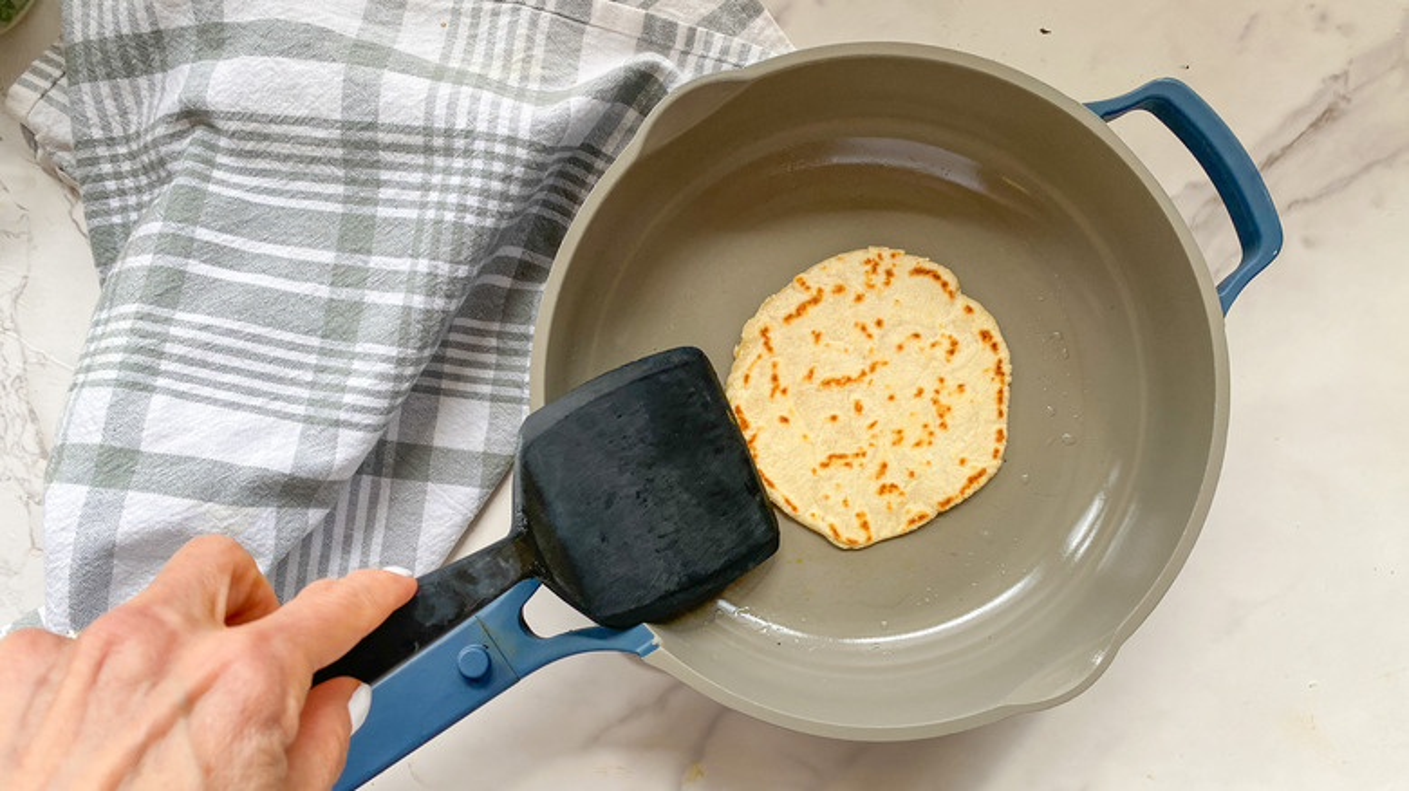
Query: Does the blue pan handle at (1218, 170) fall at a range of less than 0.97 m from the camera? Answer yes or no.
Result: Yes.
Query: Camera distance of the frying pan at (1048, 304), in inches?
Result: 21.3 in.
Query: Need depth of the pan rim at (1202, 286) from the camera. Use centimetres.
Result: 47.4 cm.
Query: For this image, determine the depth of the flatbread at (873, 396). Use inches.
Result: 20.8 in.
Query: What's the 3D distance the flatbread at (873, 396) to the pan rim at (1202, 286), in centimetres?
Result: 13.1 cm.
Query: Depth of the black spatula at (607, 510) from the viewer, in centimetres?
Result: 47.7 cm.
